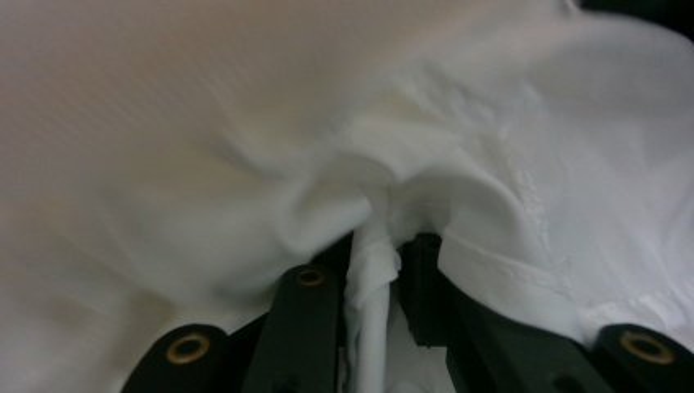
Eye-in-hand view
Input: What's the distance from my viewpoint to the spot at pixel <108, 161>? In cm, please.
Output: 9.8
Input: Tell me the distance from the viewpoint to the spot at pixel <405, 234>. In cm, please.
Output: 9.0
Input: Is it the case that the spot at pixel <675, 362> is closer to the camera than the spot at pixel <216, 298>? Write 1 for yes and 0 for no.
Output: 1
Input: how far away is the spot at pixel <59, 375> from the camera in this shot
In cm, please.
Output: 10.1
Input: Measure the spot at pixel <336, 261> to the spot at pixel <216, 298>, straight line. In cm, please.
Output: 3.7
